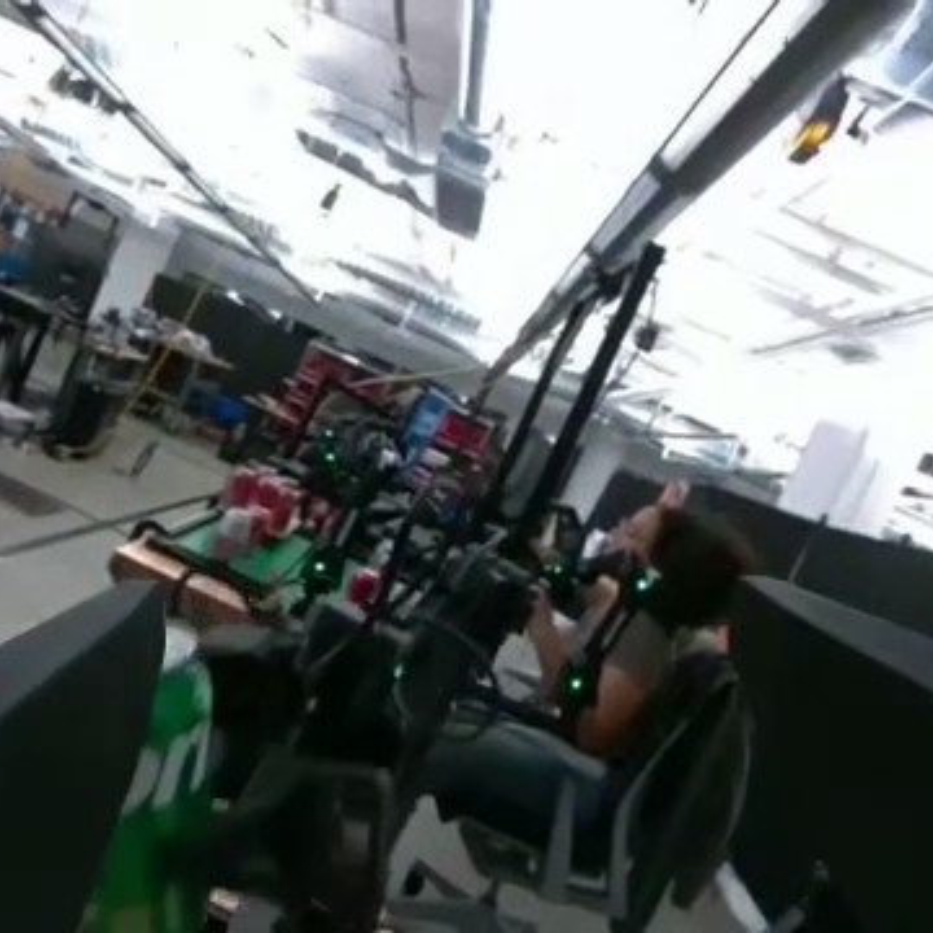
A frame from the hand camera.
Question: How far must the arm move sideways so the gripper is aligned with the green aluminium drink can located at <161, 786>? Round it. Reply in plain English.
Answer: 4 inches left.

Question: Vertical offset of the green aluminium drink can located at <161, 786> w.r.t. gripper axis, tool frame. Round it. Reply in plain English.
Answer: Looks like 9 inches down.

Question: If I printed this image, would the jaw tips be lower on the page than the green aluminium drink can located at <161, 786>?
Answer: No.

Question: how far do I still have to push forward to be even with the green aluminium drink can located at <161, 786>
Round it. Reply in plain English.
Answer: Close to 9 inches.

